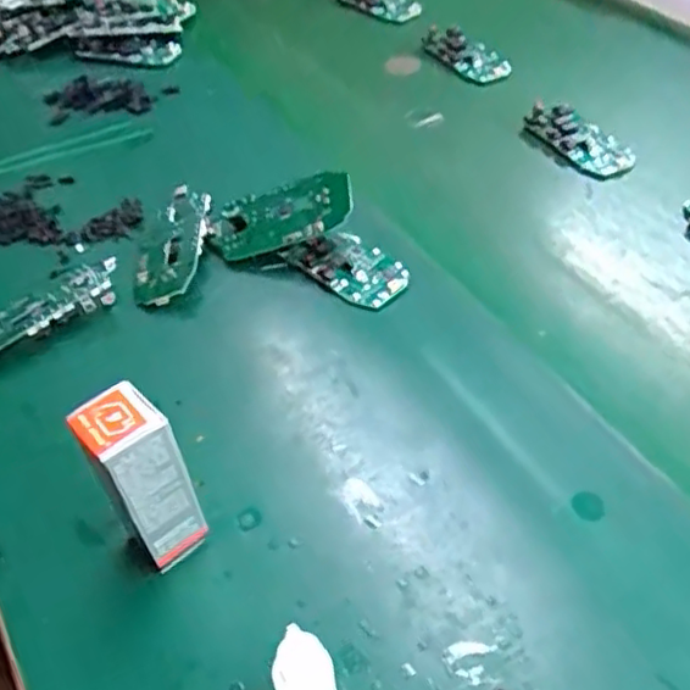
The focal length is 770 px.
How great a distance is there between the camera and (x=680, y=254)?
0.505 m

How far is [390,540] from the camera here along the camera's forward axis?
354 mm

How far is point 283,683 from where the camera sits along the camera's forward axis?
27.0 centimetres

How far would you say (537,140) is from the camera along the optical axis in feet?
1.949

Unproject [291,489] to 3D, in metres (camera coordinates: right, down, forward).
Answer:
(-0.026, 0.071, 0.375)

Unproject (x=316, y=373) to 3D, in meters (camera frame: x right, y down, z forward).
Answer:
(-0.016, 0.016, 0.425)

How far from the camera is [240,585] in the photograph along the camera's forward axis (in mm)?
344

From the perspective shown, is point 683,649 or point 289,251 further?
point 289,251

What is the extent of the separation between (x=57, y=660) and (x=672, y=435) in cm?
31.9

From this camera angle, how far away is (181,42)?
0.700 metres

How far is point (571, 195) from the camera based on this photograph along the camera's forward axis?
547 millimetres

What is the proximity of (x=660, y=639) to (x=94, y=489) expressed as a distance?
0.272 metres

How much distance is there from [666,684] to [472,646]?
0.077 m

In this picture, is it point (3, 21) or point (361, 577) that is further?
point (3, 21)

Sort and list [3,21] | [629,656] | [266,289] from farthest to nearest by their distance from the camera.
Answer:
1. [3,21]
2. [266,289]
3. [629,656]

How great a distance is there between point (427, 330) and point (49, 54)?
0.484m

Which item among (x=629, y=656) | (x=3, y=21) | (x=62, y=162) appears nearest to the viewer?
(x=629, y=656)

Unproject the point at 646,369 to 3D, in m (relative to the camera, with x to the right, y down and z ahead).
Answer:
(0.170, 0.014, 0.431)

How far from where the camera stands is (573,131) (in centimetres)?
59.2

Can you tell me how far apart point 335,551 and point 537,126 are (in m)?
0.389

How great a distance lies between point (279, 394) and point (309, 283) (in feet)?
0.284

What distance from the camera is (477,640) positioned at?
321 millimetres

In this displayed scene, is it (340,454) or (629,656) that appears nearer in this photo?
(629,656)
